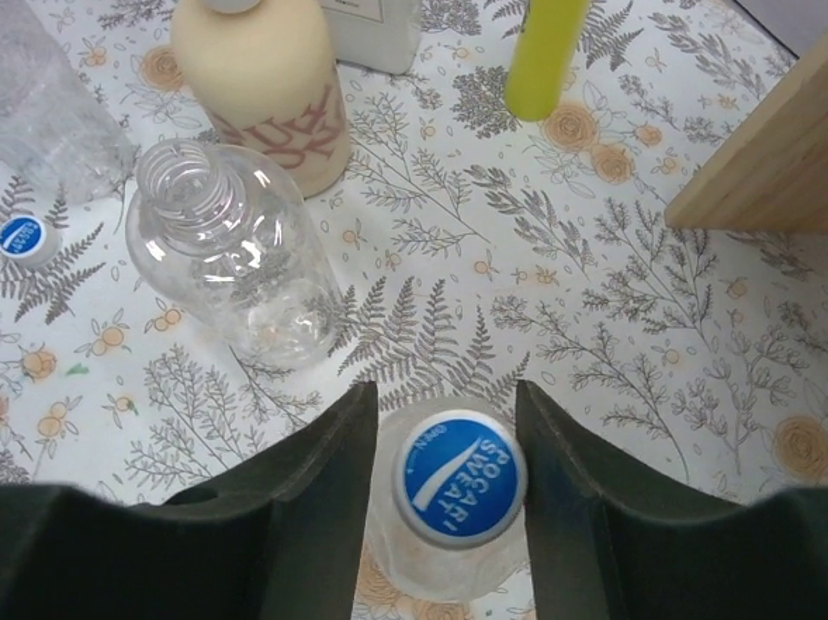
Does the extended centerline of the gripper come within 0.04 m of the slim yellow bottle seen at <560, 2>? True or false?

False.

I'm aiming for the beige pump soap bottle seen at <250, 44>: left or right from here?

Left.

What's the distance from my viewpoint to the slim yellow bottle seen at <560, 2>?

0.301 m.

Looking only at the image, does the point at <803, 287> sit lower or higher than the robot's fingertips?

Higher.

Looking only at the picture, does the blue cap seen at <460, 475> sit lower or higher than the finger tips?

Lower.

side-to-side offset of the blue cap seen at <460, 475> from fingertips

0.004 m to the right.

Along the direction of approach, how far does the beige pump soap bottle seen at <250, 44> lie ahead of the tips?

0.179 m.

